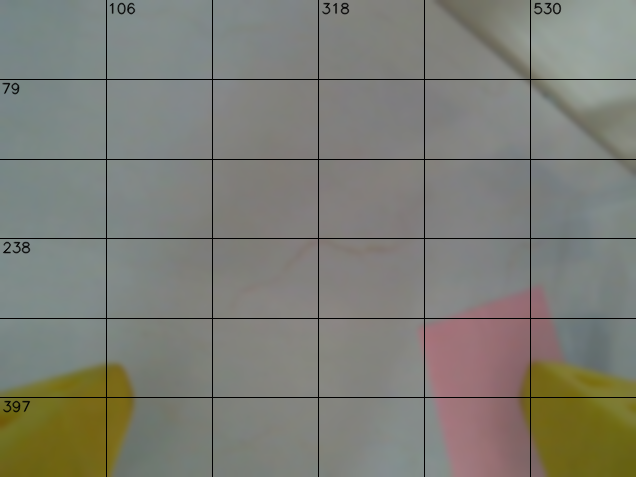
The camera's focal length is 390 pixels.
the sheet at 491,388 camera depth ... 0.304 metres
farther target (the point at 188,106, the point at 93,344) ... the point at 188,106
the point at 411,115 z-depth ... 0.327 metres
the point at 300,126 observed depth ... 0.253 metres
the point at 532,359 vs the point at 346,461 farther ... the point at 532,359
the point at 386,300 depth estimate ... 0.260 metres
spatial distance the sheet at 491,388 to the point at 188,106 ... 0.294 metres
